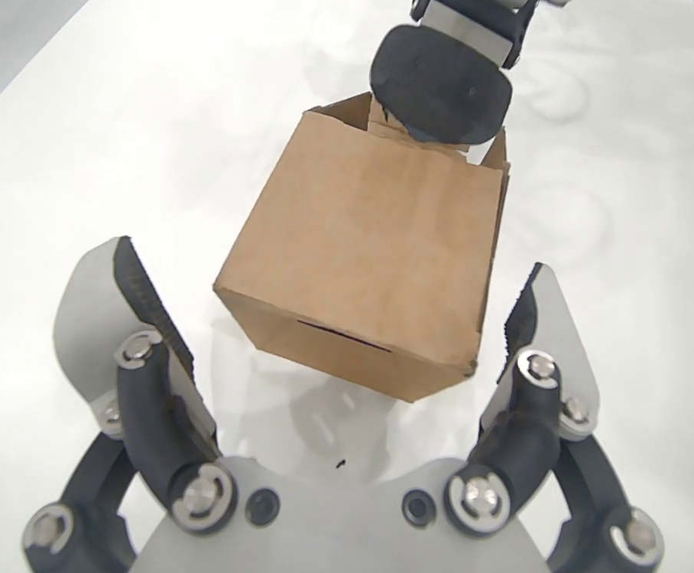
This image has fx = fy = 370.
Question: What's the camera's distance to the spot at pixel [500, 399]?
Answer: About 3.4 in from the camera.

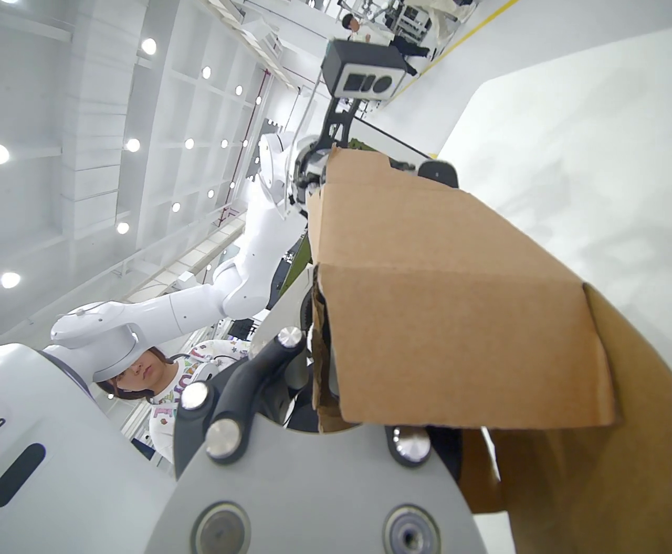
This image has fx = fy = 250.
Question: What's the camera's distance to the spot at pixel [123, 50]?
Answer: About 114.0 in from the camera.

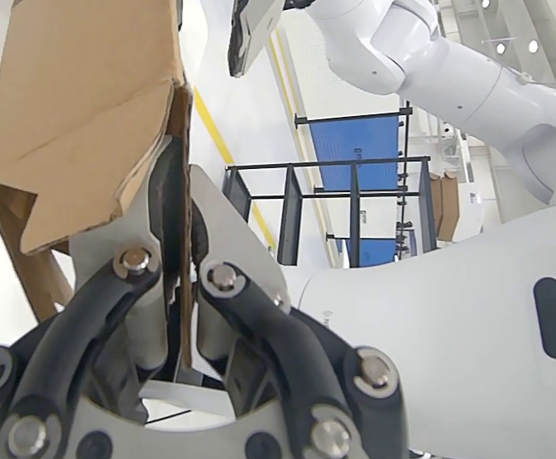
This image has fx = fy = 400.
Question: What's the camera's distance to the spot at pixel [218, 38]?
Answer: About 92.5 in from the camera.

